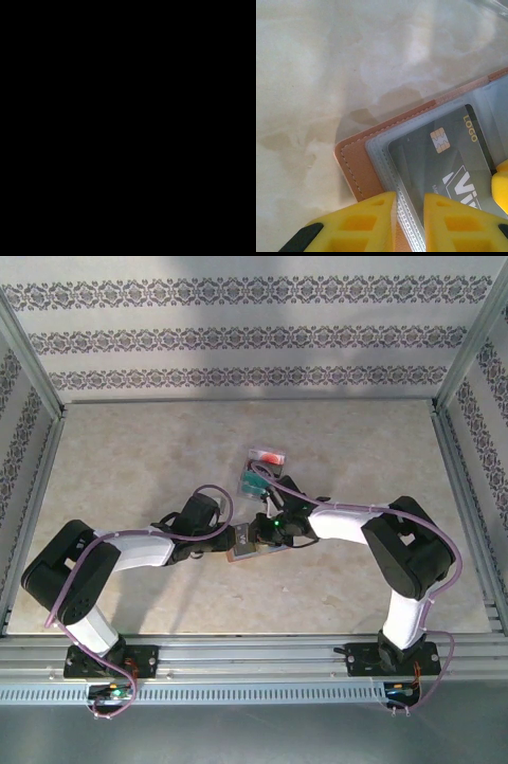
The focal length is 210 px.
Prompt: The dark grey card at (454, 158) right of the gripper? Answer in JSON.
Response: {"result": true}

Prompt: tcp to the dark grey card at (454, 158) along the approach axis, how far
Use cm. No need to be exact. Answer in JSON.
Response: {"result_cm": 2}

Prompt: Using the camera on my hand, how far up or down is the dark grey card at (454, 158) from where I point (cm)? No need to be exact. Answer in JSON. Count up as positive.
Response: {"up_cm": 1}

